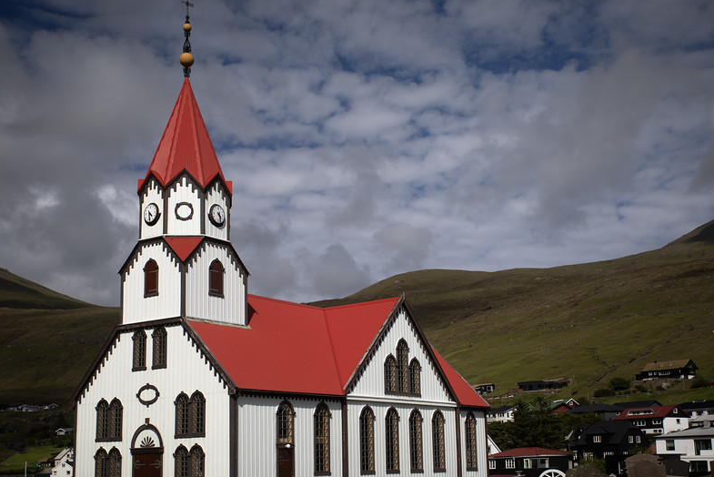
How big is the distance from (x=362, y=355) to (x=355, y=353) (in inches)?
27.1

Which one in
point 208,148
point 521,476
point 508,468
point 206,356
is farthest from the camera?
point 508,468

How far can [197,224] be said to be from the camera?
3886 cm

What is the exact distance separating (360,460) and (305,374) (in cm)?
508

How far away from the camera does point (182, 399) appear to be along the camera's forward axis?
35237 millimetres

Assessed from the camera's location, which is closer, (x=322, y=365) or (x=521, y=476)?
(x=322, y=365)

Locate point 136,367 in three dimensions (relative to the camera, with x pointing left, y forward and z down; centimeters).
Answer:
(1019, 3745, 596)

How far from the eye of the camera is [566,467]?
74607mm

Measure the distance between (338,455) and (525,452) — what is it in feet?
133

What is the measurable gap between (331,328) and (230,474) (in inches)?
518

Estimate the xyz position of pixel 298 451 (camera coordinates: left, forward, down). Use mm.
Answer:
(2597, 36125, 9461)

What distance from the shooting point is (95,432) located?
1510 inches

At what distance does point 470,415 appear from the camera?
157ft

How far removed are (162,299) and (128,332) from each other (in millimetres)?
2515

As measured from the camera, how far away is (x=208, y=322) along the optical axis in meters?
37.5

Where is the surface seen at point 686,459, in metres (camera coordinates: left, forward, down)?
(-30.10, 74.97, 20.20)

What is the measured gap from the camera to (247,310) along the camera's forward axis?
134 feet

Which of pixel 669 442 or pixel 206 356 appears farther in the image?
pixel 669 442

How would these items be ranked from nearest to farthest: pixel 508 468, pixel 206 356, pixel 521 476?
pixel 206 356
pixel 521 476
pixel 508 468

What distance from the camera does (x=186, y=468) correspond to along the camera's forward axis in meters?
34.4

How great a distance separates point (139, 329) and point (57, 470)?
160ft

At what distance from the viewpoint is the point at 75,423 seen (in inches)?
1578

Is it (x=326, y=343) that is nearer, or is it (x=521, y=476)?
(x=326, y=343)
